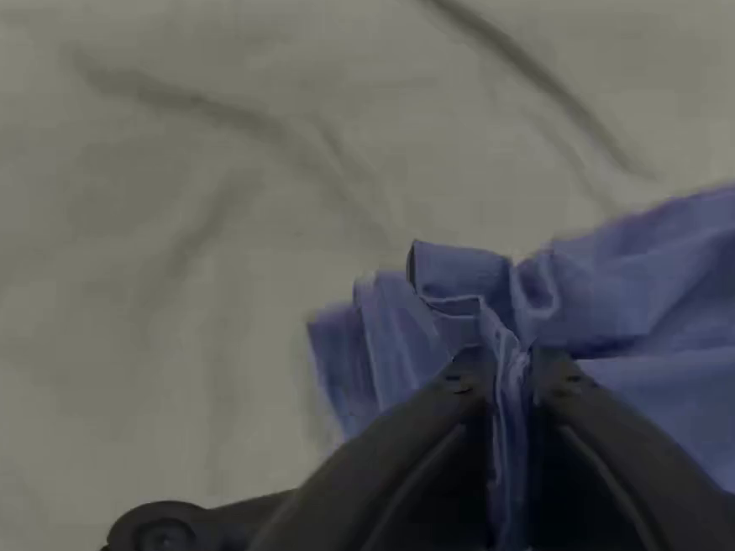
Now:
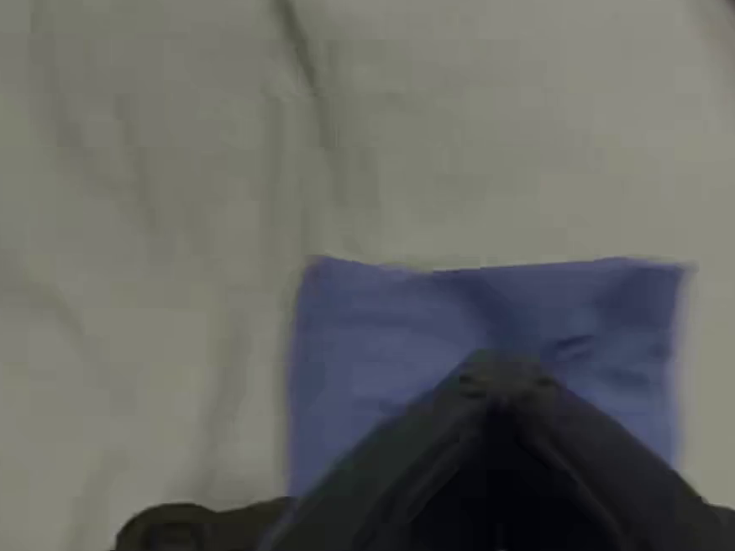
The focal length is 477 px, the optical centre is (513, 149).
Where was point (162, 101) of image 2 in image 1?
[421, 150]
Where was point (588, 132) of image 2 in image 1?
[729, 22]
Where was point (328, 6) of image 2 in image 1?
out of view
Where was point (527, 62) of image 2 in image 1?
out of view
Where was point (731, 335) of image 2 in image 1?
out of view
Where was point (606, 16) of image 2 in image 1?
out of view
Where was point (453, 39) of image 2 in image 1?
out of view
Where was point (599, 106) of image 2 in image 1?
out of view
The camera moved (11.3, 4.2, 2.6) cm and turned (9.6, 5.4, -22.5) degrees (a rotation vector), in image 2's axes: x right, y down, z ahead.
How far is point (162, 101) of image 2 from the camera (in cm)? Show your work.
Match in image 1: (421, 150)
Lens distortion: too large to triangulate
Depth ≈ 20.9 cm
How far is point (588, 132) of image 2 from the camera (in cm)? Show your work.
Match in image 1: (729, 22)
Lens distortion: too large to triangulate
Depth ≈ 40.0 cm
